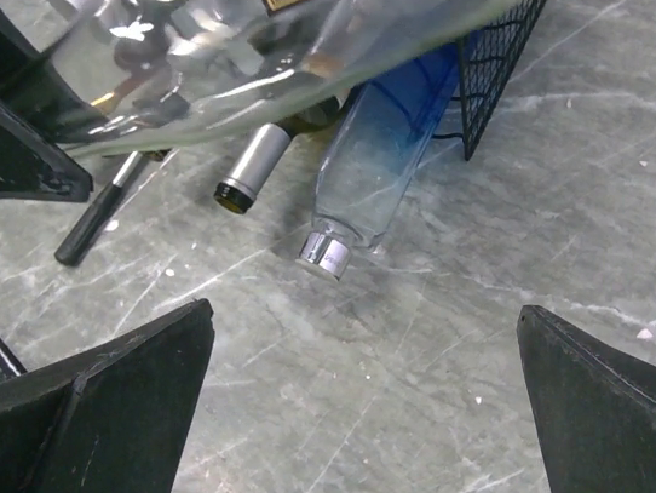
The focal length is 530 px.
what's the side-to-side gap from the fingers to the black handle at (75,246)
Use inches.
10.2in to the left, more or less.
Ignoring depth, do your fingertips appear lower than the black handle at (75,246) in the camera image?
Yes.
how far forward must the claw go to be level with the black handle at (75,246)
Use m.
0.208m from the fingertips.
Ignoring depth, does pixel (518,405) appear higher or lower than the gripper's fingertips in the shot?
In the shot, pixel (518,405) appears lower than the gripper's fingertips.
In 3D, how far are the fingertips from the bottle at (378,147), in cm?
Looks like 23.4cm.
